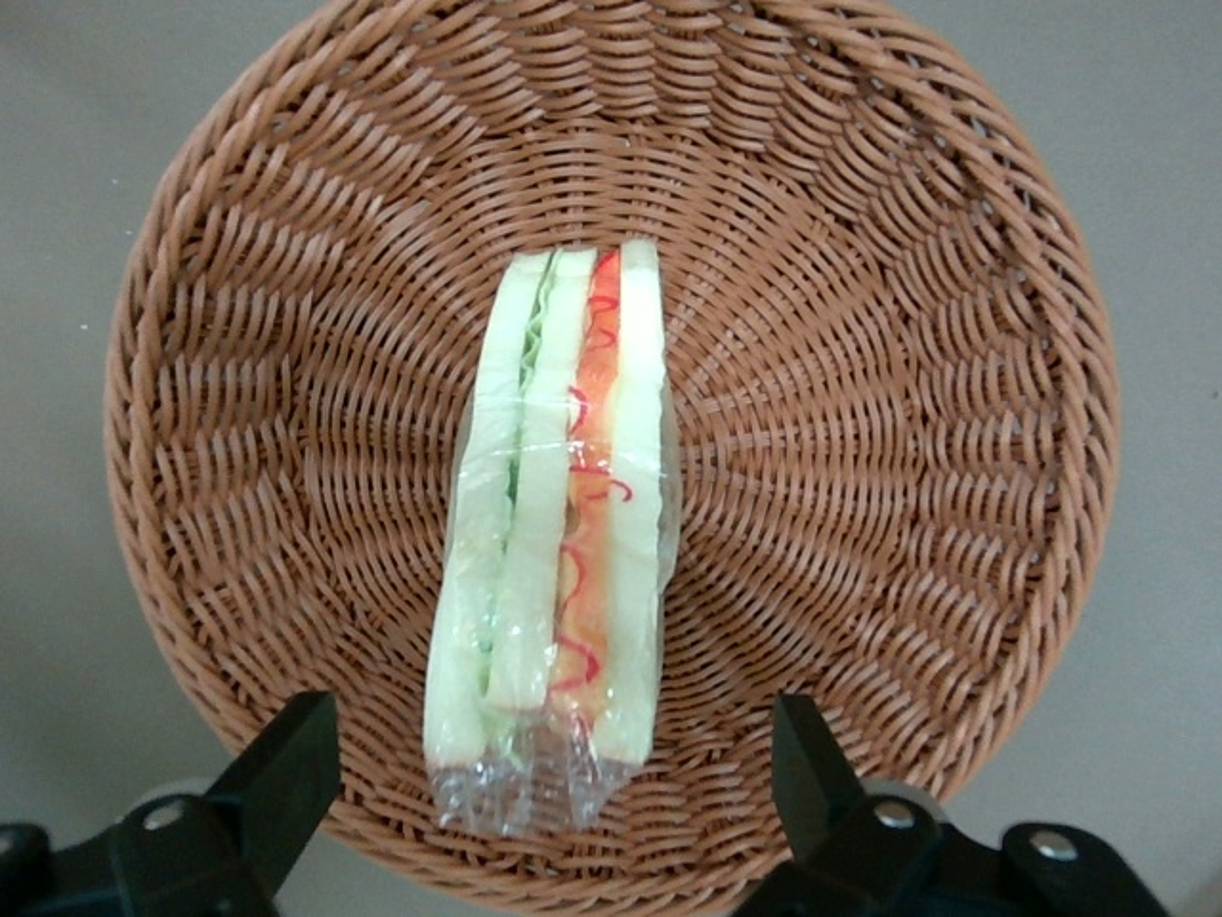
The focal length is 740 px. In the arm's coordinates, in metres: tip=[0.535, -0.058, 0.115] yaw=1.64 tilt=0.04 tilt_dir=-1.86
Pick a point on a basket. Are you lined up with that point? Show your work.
Basket: pixel (892, 377)
Spot straight below the gripper: (561, 705)
Offset right in the image ~ 0.101 m
Offset up in the image ~ 0.069 m
Image right, in the arm's axes = (cos(yaw), sin(yaw)) = (cos(1.64), sin(1.64)) = (-0.069, 0.998)
Image up, in the arm's axes = (-sin(yaw), cos(yaw)) = (-0.998, -0.069)
Move = offset right * image right + offset up * image up = 0.101 * (-0.069, 0.998) + 0.069 * (-0.998, -0.069) = (-0.076, 0.096) m
Goal = tip + move = (0.535, -0.058) + (-0.076, 0.096) = (0.459, 0.038) m
Distance to move = sqrt((-0.076)**2 + 0.096**2) = 0.122 m
Lined up (within 0.02 m)? 0.122 >= 0.02, so no
